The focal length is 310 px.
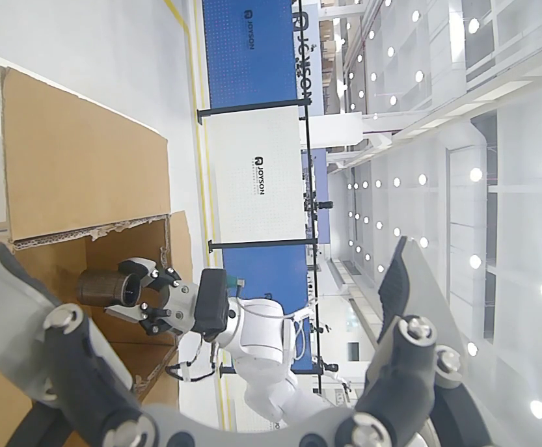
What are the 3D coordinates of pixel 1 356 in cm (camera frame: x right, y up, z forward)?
(-6.8, -3.4, 7.1)

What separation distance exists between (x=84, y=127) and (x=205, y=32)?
3337 millimetres

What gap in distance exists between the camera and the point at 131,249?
493mm

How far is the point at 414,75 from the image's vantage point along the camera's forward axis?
5436 mm

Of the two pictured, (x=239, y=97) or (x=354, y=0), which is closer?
(x=239, y=97)

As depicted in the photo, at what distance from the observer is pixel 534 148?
399.1 cm

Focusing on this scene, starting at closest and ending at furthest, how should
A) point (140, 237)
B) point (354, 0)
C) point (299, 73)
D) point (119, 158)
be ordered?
point (119, 158)
point (140, 237)
point (299, 73)
point (354, 0)

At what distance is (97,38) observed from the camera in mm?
1535

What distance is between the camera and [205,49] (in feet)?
9.98

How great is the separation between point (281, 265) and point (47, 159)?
121.65 inches

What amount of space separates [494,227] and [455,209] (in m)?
0.74

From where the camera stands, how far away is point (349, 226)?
7.31m

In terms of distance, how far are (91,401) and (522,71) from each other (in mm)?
4927

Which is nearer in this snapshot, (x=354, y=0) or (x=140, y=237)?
(x=140, y=237)

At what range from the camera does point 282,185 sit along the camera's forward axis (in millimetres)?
3119

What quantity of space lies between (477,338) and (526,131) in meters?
3.10

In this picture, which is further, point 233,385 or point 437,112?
point 437,112

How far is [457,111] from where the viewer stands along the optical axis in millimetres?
4625

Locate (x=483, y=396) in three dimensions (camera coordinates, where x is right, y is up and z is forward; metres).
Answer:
(3.173, -2.571, 4.619)

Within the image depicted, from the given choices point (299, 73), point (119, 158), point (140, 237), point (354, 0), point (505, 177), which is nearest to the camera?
point (119, 158)

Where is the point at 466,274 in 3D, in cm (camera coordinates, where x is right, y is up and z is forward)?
(314.1, -81.6, 512.9)

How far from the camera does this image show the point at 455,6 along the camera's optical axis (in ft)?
14.48

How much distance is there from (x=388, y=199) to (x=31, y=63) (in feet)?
22.70
